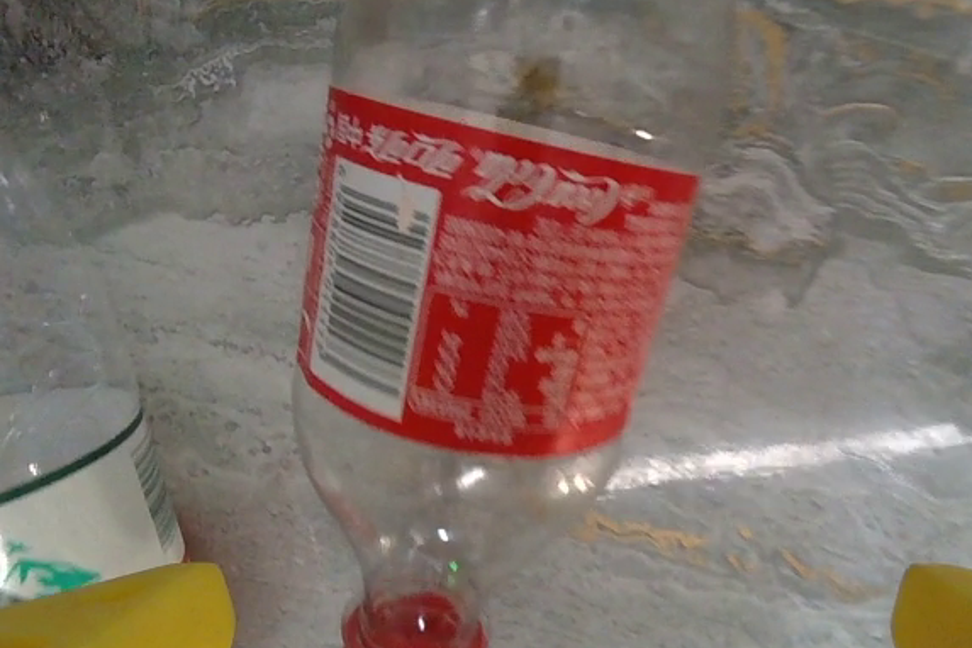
(1) To switch this shot from landscape to portrait, suppose you rotate it a quarter turn to the right, clockwise. Would the white-labelled bottle @ column 68, row 487 then sit below or above the red-labelled bottle @ column 501, row 284?
Solution: above
(2) If this photo were printed on thin paper and viewed through the back against a light, would the white-labelled bottle @ column 68, row 487 appear to the left or right of the red-labelled bottle @ column 501, row 284?
Solution: right
